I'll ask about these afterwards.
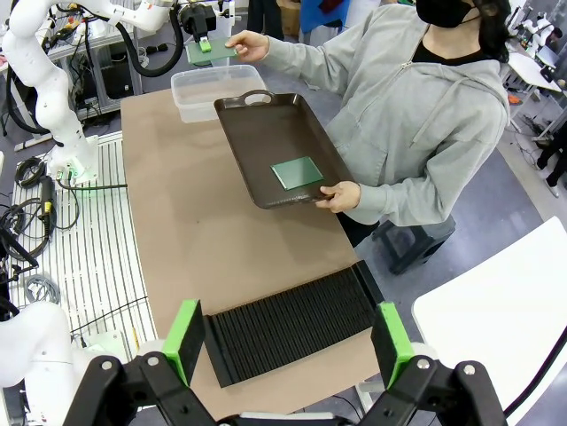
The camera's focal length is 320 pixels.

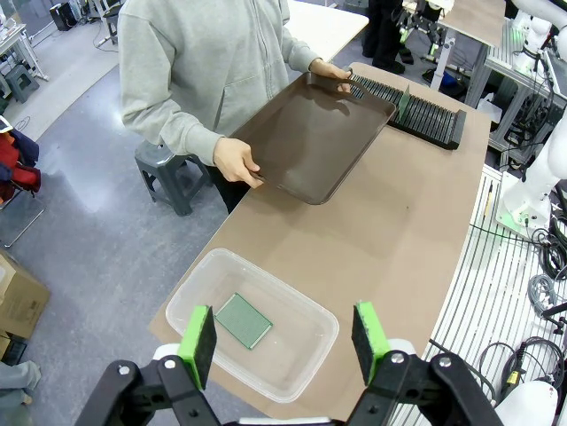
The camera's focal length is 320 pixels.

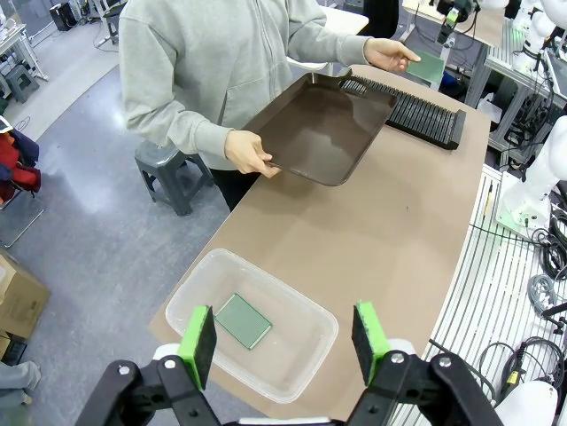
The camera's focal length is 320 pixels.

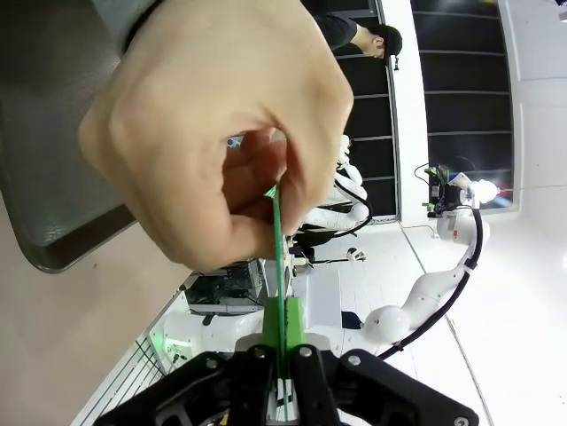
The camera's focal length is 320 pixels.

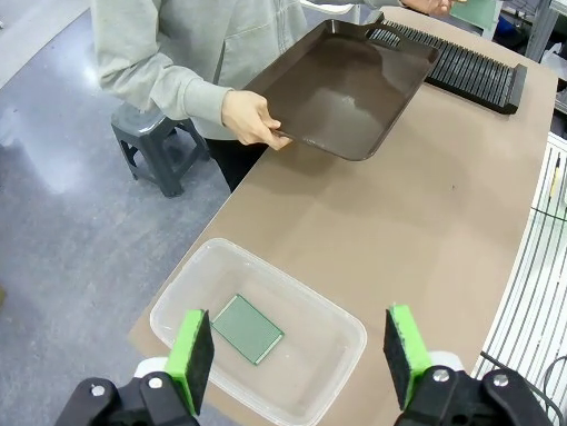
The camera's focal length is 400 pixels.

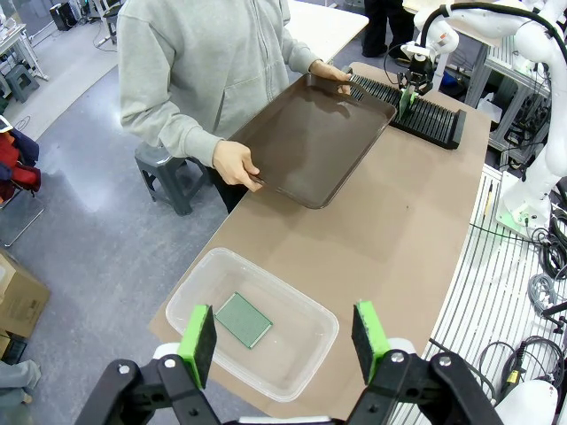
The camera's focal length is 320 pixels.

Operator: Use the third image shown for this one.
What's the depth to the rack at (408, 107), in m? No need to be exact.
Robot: The rack at (408, 107) has a depth from the camera of 1.00 m.
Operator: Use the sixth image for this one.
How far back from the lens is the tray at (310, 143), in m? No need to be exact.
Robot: The tray at (310, 143) is at a depth of 0.74 m.
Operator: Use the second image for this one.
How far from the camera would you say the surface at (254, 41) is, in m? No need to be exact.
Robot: Seen from the camera, the surface at (254, 41) lies at a depth of 0.70 m.
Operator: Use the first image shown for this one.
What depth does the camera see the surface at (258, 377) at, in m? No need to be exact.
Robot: The surface at (258, 377) lies at roughly 0.70 m from the camera.
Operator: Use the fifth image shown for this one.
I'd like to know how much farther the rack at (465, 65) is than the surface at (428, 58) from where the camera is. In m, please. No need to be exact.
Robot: Relative to the camera, the rack at (465, 65) is deeper than the surface at (428, 58) by 0.21 m.
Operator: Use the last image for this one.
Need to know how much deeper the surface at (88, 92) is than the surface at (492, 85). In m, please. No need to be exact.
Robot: The front-to-back separation from the surface at (492, 85) back to the surface at (88, 92) is 0.64 m.
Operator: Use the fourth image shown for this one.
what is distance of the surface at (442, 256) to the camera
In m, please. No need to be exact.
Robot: The distance from the camera to the surface at (442, 256) is 4.90 m.
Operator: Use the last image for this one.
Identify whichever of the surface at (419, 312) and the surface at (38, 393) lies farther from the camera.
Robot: Comparing the surface at (38, 393) and the surface at (419, 312), the more distant object is the surface at (38, 393).
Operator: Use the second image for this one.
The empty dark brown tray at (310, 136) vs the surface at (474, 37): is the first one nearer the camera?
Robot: Yep
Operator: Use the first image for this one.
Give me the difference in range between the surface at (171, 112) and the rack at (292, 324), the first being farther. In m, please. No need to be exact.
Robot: The front-to-back separation from the rack at (292, 324) back to the surface at (171, 112) is 0.31 m.
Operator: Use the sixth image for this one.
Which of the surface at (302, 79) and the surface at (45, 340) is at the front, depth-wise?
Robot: Measured from the camera, the closer of the surface at (302, 79) and the surface at (45, 340) is the surface at (302, 79).
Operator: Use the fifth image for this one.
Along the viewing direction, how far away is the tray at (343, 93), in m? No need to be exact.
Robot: The distance between the lens and the tray at (343, 93) is 0.74 m.
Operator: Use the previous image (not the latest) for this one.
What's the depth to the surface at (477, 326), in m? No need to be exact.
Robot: The z-distance from the camera to the surface at (477, 326) is 0.68 m.
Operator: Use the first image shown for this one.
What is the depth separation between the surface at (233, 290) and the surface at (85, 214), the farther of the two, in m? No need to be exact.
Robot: Depth-wise, the surface at (85, 214) exceeds the surface at (233, 290) by 0.16 m.
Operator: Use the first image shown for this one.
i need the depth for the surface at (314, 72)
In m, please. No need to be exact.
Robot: The image puts the surface at (314, 72) at a depth of 0.88 m.
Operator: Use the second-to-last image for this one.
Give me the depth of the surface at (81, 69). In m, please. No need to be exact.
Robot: From where the picture was taken, the surface at (81, 69) is about 2.47 m away.
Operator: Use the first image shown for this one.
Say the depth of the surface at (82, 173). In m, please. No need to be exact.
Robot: The distance from the camera to the surface at (82, 173) comes out to 1.02 m.
